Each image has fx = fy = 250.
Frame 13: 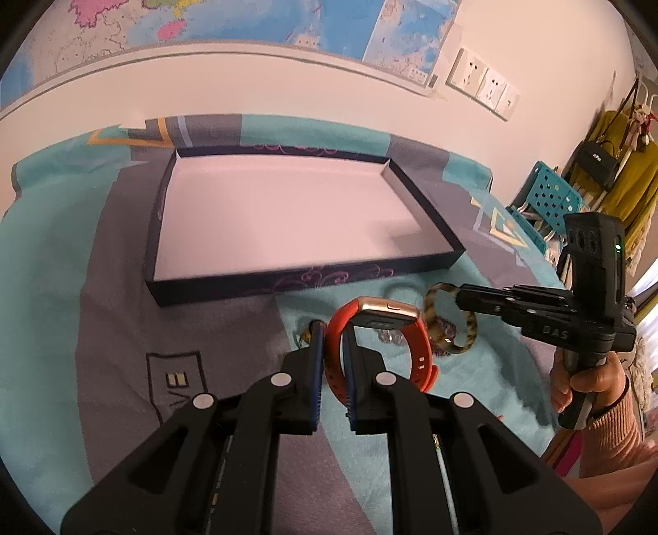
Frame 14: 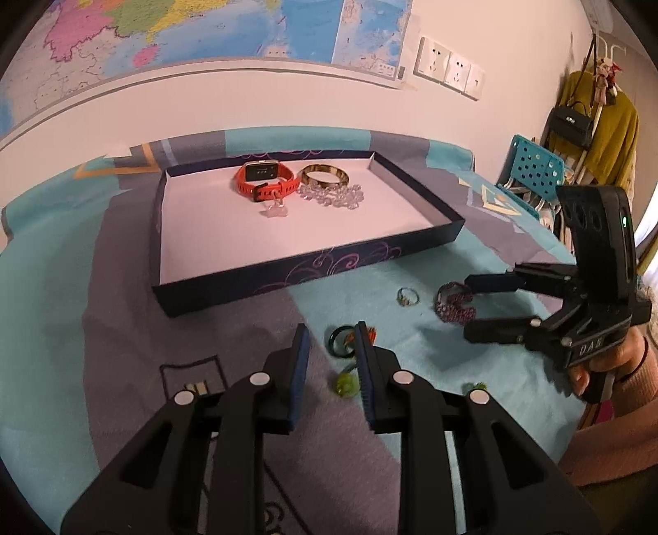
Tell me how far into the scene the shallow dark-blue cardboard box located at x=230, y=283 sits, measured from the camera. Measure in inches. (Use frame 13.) Approx. 6.3 inches.
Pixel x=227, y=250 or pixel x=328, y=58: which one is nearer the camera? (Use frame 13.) Pixel x=227, y=250.
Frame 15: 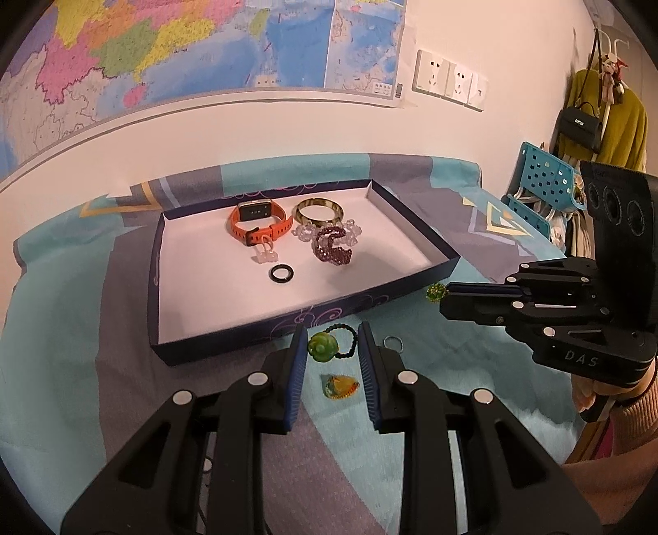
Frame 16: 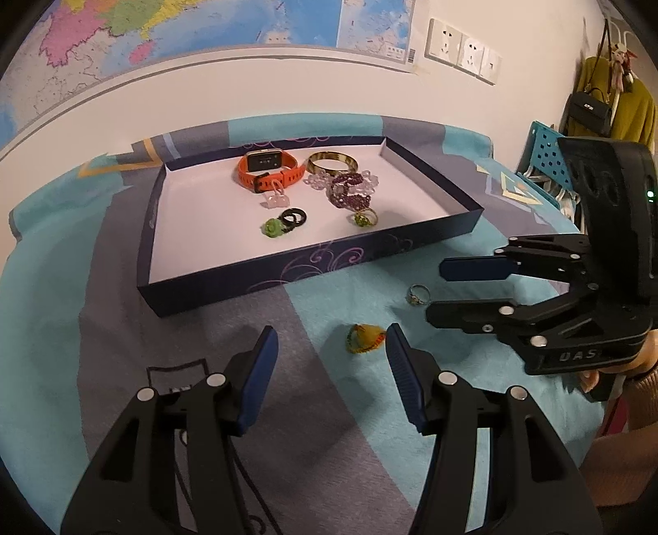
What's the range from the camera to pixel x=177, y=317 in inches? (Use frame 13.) Approx. 6.0 inches.
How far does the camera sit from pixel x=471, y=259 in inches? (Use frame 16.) Approx. 6.4 inches.
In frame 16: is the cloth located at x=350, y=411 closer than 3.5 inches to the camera No.
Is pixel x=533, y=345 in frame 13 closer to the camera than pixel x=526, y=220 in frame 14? Yes.
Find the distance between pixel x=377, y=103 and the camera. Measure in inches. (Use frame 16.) Approx. 14.6 inches.
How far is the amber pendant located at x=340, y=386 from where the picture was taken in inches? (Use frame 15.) Approx. 6.4 inches.
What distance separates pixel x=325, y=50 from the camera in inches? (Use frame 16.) Approx. 10.7 inches.
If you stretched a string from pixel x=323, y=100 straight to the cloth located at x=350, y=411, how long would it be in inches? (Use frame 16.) Approx. 15.7 inches.
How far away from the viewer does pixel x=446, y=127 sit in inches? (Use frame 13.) Approx. 17.0 inches.
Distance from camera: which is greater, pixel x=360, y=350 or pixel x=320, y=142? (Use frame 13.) Pixel x=320, y=142.
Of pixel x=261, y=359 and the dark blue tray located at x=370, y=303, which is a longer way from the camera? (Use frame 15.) The dark blue tray located at x=370, y=303.
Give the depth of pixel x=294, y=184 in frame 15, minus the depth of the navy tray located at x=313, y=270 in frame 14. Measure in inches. 7.9 inches.
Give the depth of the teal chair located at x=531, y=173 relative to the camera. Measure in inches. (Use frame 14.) Approx. 25.6 inches.
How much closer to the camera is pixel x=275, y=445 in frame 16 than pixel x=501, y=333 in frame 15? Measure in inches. 4.5 inches.
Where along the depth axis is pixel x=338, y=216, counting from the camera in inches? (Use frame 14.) Approx. 10.3 inches.
